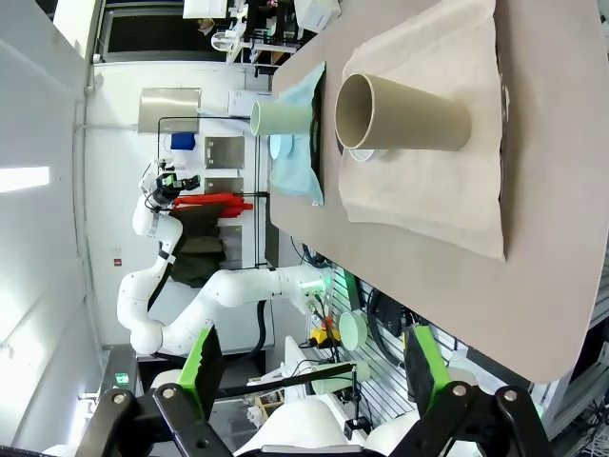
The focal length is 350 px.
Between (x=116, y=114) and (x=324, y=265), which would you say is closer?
(x=324, y=265)

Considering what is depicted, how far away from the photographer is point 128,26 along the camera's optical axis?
3446mm

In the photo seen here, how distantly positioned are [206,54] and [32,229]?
3000 mm

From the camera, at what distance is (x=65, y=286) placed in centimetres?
297.8

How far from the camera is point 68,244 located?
10.335 feet

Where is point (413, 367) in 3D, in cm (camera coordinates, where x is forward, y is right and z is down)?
(12.0, 3.9, 5.0)

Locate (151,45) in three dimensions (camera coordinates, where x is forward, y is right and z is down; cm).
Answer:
(362.4, -201.0, -244.6)

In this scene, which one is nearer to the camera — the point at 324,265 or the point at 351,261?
the point at 351,261

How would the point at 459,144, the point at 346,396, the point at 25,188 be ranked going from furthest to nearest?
the point at 25,188 → the point at 346,396 → the point at 459,144

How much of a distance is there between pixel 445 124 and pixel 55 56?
3620 mm

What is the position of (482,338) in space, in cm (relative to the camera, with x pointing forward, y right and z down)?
(40.2, 22.8, 13.3)

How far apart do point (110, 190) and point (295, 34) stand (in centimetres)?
285.0

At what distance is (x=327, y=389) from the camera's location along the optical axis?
0.899 m

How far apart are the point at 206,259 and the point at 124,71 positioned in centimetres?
265.2

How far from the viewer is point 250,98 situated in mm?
4165

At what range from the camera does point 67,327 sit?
9.484 feet

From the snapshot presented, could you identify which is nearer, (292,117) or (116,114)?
(292,117)

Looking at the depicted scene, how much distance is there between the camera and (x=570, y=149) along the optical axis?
271 millimetres

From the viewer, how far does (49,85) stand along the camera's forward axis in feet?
7.725

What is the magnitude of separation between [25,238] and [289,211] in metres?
2.440

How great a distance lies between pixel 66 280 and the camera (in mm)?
3033

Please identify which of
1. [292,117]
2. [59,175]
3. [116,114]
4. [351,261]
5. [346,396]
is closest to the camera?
[351,261]

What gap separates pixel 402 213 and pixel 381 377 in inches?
21.90
